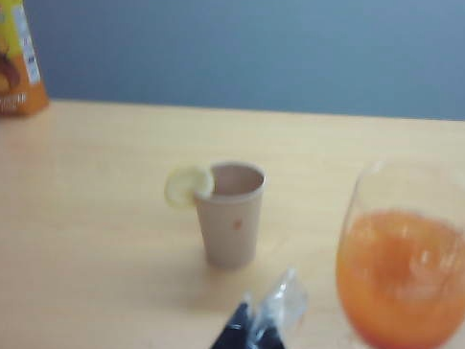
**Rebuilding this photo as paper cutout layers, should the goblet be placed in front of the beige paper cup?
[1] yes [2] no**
[1]

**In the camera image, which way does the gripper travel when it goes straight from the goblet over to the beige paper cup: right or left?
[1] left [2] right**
[1]

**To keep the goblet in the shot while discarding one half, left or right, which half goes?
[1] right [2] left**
[2]

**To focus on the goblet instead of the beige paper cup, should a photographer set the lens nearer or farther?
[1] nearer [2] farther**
[1]

